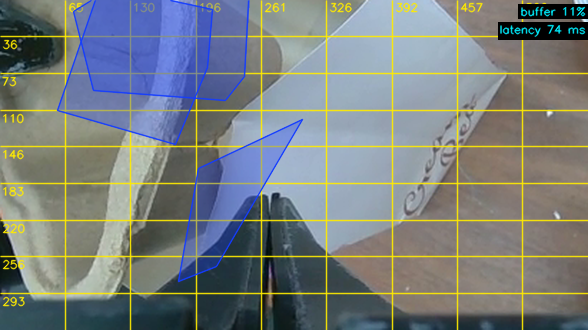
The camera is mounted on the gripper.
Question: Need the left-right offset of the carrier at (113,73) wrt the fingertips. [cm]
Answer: 5.0 to the left

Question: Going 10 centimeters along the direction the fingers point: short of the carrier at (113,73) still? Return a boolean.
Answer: False

